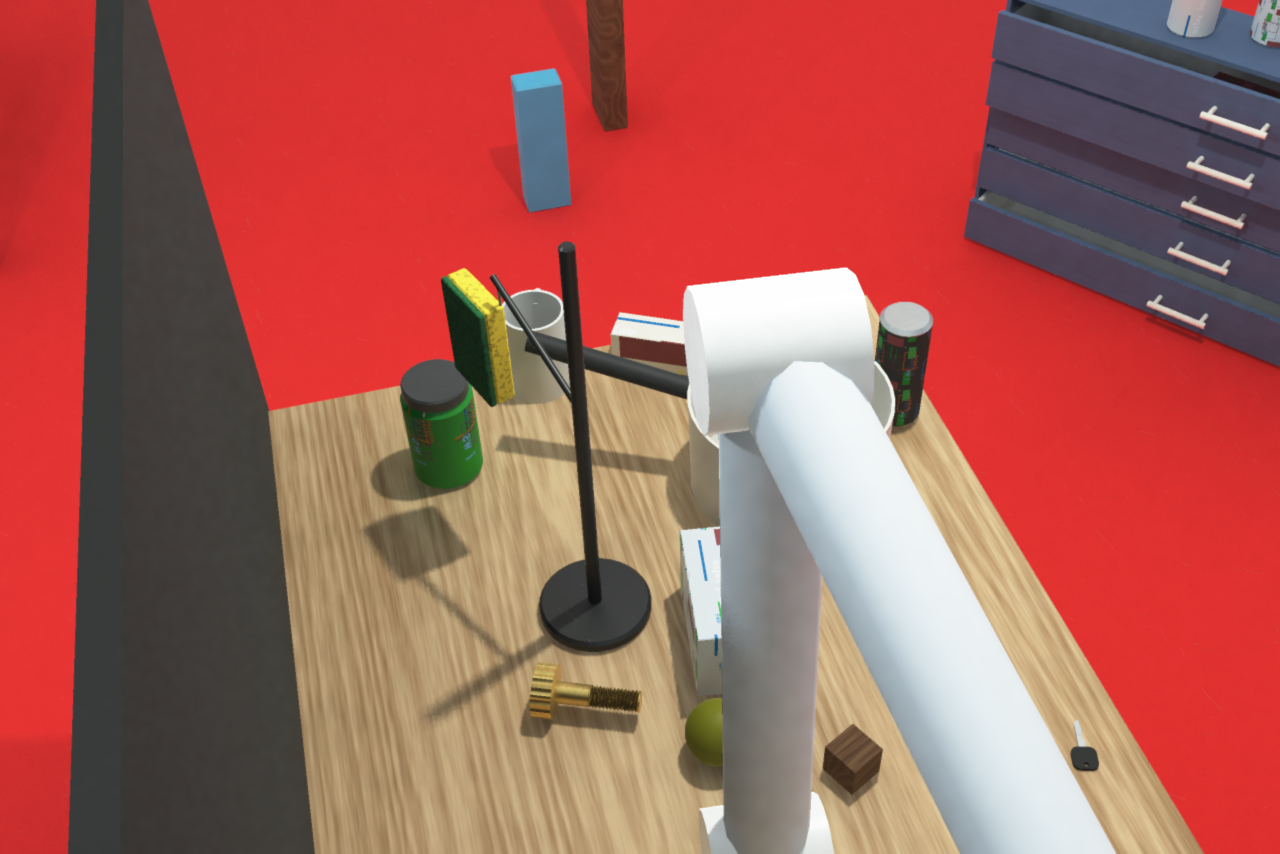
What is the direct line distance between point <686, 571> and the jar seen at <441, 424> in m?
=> 0.30
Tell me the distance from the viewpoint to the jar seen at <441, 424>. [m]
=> 1.37
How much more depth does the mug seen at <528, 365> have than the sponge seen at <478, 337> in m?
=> 0.28
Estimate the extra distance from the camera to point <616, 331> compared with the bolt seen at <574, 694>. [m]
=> 0.32
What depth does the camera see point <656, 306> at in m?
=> 2.62
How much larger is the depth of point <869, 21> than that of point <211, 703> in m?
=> 2.55
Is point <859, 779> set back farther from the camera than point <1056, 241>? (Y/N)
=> N.
